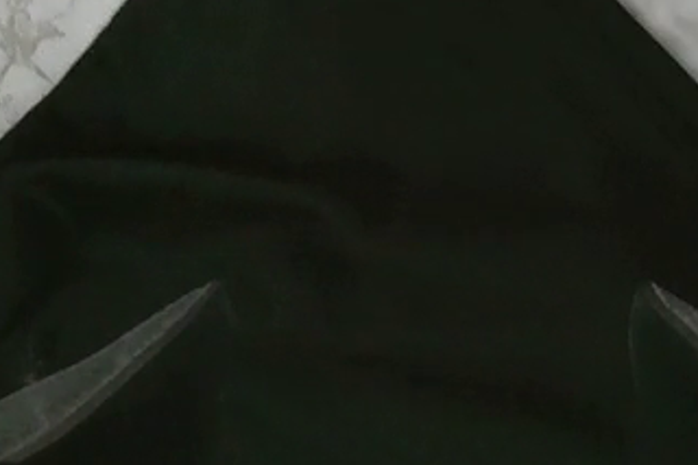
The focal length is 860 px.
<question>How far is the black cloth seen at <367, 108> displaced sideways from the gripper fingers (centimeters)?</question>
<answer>It comes to 2.2 cm left.</answer>
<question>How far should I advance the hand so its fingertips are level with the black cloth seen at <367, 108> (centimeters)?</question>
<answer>That'd be 13.9 cm.</answer>
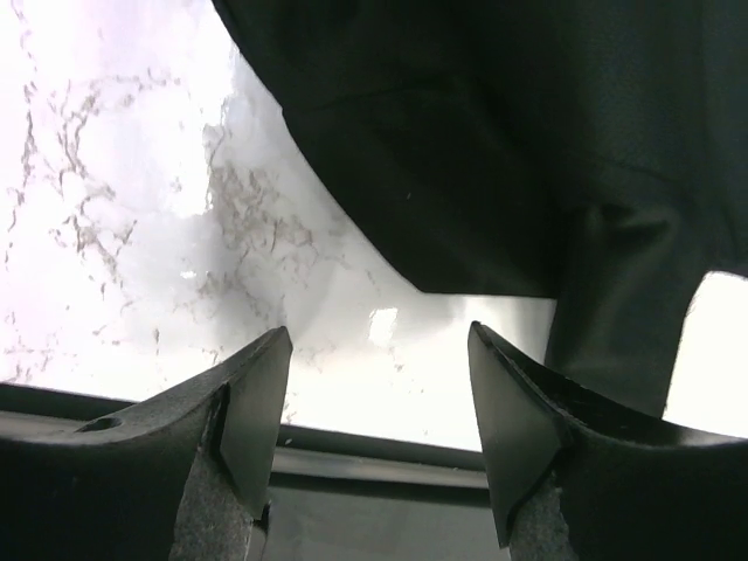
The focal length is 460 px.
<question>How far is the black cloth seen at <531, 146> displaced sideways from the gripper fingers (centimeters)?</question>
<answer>It comes to 4.6 cm right.</answer>
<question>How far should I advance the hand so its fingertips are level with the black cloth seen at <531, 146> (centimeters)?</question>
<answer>That'd be 3.4 cm.</answer>
